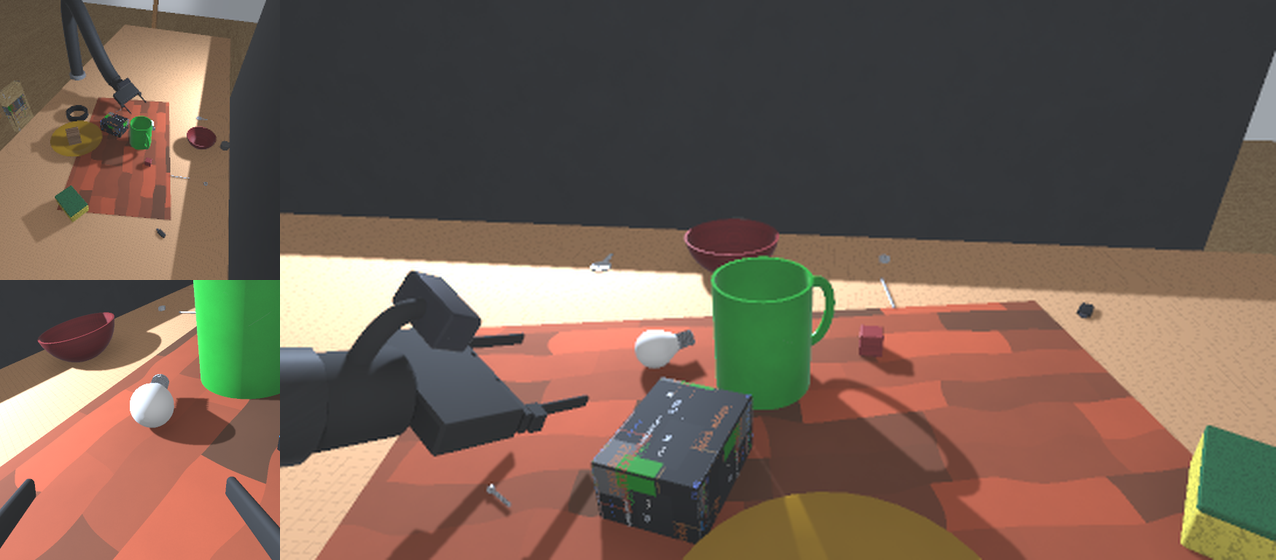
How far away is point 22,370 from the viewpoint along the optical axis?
397 millimetres

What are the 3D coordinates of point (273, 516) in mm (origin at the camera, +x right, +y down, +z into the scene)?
(71, 51, 129)

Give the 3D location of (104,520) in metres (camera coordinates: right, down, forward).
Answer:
(-0.023, 0.062, 0.149)

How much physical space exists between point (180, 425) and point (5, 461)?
162mm

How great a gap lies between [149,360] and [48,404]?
139 mm

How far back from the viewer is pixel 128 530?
0.460 feet

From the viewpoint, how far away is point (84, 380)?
31.4 centimetres

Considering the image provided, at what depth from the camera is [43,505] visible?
16.7 centimetres

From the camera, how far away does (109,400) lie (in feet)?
0.85

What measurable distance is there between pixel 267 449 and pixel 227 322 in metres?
0.10

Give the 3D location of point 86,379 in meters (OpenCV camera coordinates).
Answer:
(-0.071, -0.054, 0.314)

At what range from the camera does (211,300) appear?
176mm

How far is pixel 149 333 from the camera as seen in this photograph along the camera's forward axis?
1.311 ft

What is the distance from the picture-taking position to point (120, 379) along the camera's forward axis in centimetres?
29.4

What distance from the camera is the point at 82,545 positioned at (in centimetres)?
13.9

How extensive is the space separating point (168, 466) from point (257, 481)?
56mm
